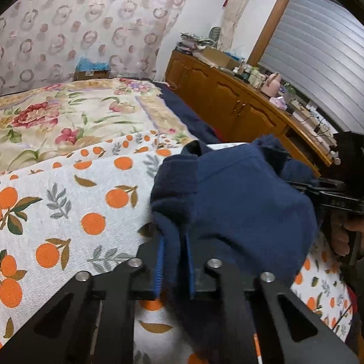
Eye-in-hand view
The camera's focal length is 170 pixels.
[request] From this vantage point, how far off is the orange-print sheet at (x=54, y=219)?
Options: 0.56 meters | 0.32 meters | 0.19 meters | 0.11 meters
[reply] 0.11 meters
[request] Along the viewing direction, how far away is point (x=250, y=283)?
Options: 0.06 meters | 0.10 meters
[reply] 0.06 meters
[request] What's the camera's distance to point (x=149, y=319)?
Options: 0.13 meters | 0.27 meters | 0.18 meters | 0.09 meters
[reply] 0.09 meters
